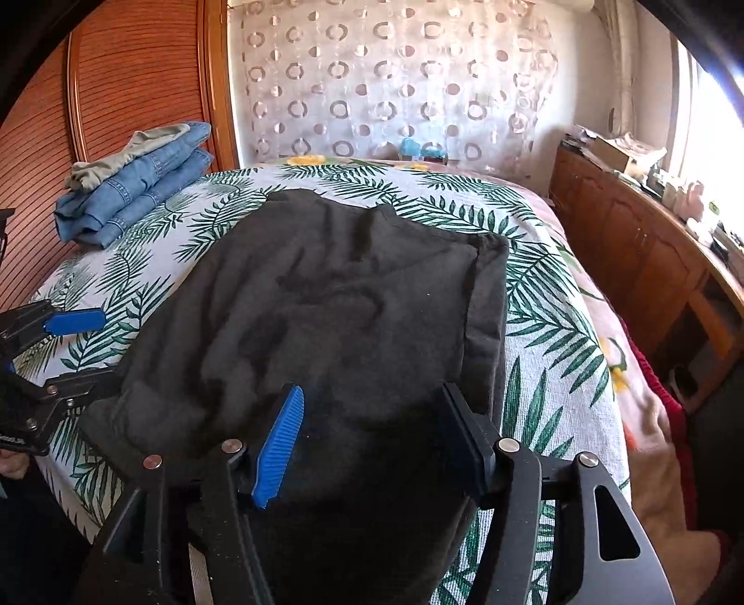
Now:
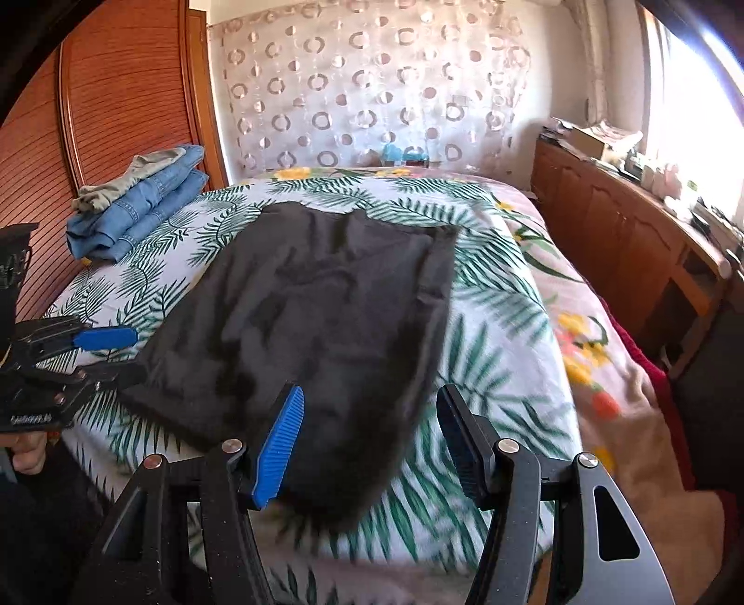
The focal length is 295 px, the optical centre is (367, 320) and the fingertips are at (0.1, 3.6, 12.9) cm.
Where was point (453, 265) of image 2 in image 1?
[505, 289]
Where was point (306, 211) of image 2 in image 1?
[320, 202]
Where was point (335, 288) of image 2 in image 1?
[354, 311]
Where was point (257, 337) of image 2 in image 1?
[249, 374]
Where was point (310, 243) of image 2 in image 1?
[324, 243]
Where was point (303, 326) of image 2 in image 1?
[310, 358]
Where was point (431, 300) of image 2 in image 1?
[481, 336]
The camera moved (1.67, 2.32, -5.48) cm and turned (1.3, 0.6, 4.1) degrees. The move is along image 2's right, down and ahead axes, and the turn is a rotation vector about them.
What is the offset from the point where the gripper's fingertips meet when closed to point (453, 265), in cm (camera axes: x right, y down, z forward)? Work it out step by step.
Match in image 1: (505, 289)
Lens distortion: too large to triangulate
Depth by eye ≈ 24.5 cm
Right of the camera ≈ 7.5 cm
Down from the camera ≈ -4.7 cm
Offset = (right, down, depth) - fingertips = (7.5, -4.7, 24.5) - (0.1, 3.6, 12.9) = (7.4, -8.3, 11.6) cm
Between the fingers? no
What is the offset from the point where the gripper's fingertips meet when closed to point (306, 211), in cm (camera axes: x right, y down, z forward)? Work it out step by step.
Match in image 1: (320, 202)
Lens distortion: small
Corrected for the turn = (320, 202) rotated by (-1.3, -0.6, -4.1) degrees = (309, 213)
Shift in x = 309 - 306 = 3 px, too small to triangulate
Depth by eye ≈ 31.2 cm
Right of the camera ≈ -6.9 cm
Down from the camera ≈ -12.3 cm
Offset = (right, down, depth) - fingertips = (-6.9, -12.3, 31.2) - (0.1, 3.6, 12.9) = (-7.0, -15.9, 18.3) cm
Between the fingers? no
